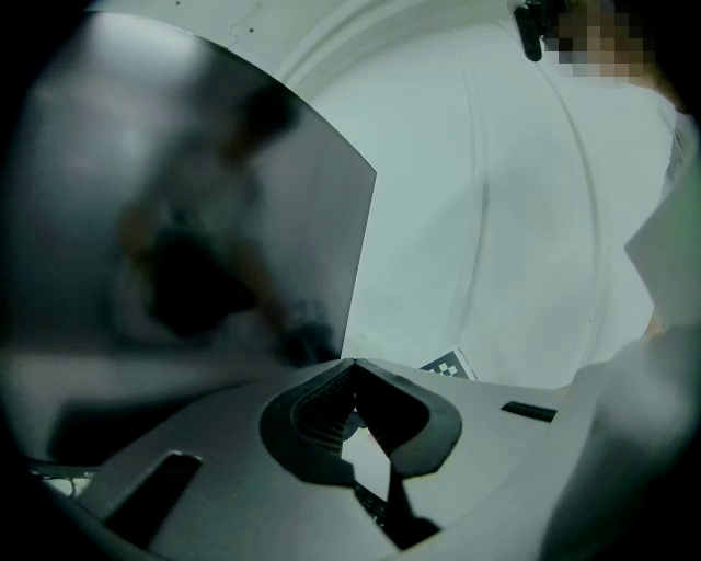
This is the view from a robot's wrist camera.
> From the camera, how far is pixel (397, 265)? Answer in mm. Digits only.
462
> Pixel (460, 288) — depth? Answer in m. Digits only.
0.343
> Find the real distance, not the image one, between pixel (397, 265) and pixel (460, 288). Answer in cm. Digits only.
18.1
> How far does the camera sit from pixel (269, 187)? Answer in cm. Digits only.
11.0
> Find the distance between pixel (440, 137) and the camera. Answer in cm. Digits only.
39.5
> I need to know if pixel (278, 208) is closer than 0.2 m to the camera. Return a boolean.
true
